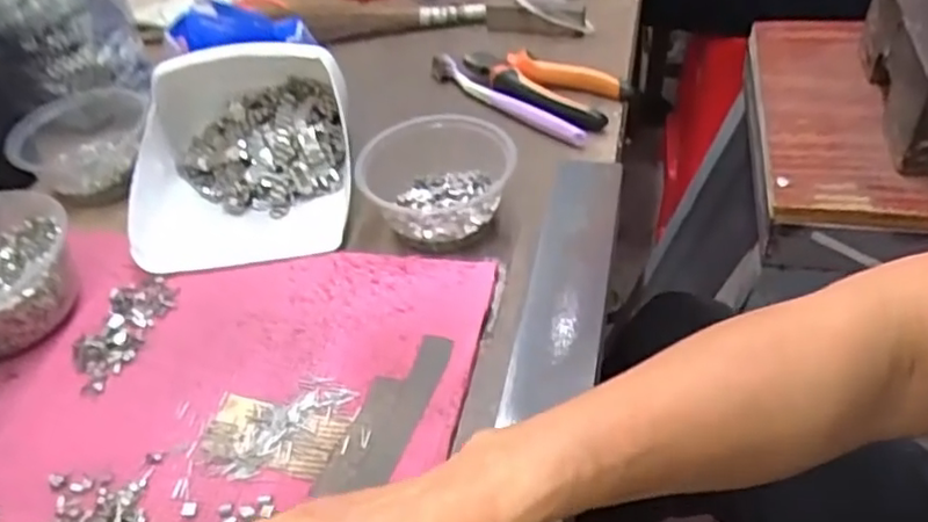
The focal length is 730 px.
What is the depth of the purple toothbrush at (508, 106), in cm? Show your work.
Edges: (431, 62), (584, 147)
Physical size across the line of sight ≈ 14.8 cm
Apparent size = sqrt((584 - 431)^2 + (147 - 62)^2) = 175 px
Distance from the camera = focal length * physical size / apparent size = 730 * 14.8 / 175 = 61.7 cm
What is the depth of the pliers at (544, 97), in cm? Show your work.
Edges: (463, 56), (602, 130)
Physical size across the line of sight ≈ 13.4 cm
Apparent size = sqrt((602 - 463)^2 + (130 - 56)^2) = 157 px
Distance from the camera = focal length * physical size / apparent size = 730 * 13.4 / 157 = 62.3 cm
